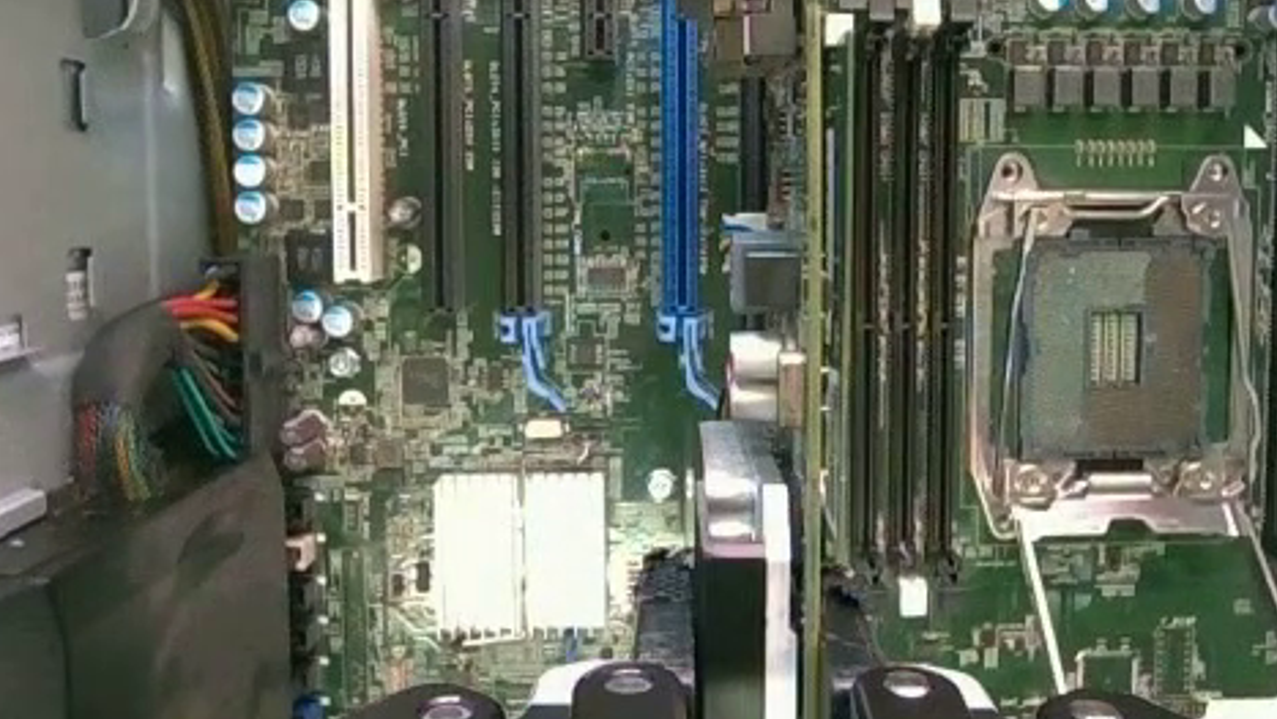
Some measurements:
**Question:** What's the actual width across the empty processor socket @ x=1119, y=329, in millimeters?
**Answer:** 49

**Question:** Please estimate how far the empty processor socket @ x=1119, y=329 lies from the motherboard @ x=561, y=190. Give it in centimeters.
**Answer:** 15

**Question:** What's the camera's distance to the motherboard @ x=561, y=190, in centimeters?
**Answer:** 28

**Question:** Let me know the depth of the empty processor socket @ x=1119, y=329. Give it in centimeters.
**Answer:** 29

